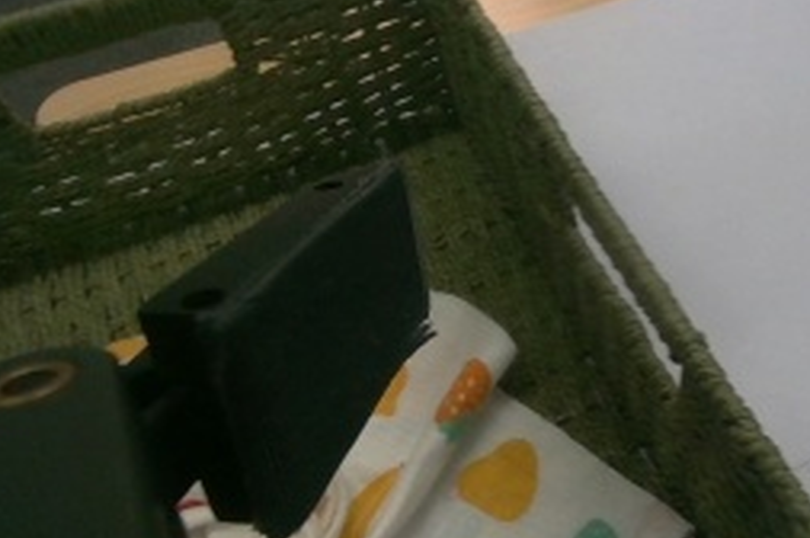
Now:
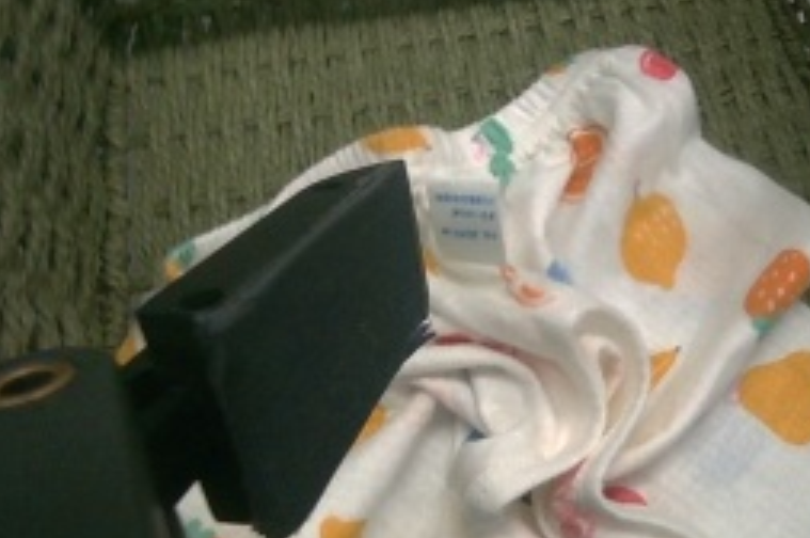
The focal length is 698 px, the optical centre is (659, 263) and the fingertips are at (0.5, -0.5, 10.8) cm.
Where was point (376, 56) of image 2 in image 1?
[131, 278]
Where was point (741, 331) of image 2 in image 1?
[430, 438]
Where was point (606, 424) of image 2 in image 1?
out of view
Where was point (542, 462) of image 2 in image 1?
out of view
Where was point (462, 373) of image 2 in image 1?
[199, 530]
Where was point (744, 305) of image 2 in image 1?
[435, 415]
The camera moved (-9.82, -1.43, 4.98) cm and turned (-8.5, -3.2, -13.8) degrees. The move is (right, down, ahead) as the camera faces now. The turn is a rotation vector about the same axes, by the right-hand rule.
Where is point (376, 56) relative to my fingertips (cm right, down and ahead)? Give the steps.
In image 1: (131, 278)
Lens distortion: small
With the camera's turn undone = (131, 278) rotated by (8.5, 3.2, 13.8) degrees = (203, 56)
Disparity in x = 203 - 376 = -173 px
Pixels from centre = 203 - 659 = -456 px
Depth = (focal length × move right - pixels from centre × move ahead) / disparity = (698 × (-9.82) - (-456) × 4.98) / (-173) = (-6854.36 - (-2270.88)) / (-173) = -4583.48 / (-173) = 26.5 cm
Right of the camera = (x - centre x) × depth / focal length = (376 - 659) × 26.5 / 698 = -10.7 cm
Down from the camera = (y - centre y) × depth / focal length = (56 - 263) × 26.5 / 698 = -7.9 cm
Offset = (right, down, depth) - fingertips = (-10.7, -7.9, 26.5) - (0.5, -0.5, 10.8) = (-11.2, -7.4, 15.7) cm
Is that point where the fingertips would close? no
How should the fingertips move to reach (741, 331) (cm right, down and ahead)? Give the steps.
In image 1: (430, 438)
Lens distortion: small
With the camera's turn undone = (430, 438) rotated by (8.5, 3.2, 13.8) degrees = (455, 278)
Disparity in x = 455 - 741 = -286 px
Pixels from centre = 455 - 659 = -204 px
Depth = (focal length × move right - pixels from centre × move ahead) / disparity = (698 × (-9.82) - (-204) × 4.98) / (-286) = (-6854.36 - (-1015.92)) / (-286) = -5838.44 / (-286) = 20.4 cm
Right of the camera = (x - centre x) × depth / focal length = (741 - 659) × 20.4 / 698 = 2.4 cm
Down from the camera = (y - centre y) × depth / focal length = (331 - 263) × 20.4 / 698 = 2.0 cm
Offset = (right, down, depth) - fingertips = (2.4, 2.0, 20.4) - (0.5, -0.5, 10.8) = (1.9, 2.5, 9.6) cm
Is that point where the fingertips would close? no
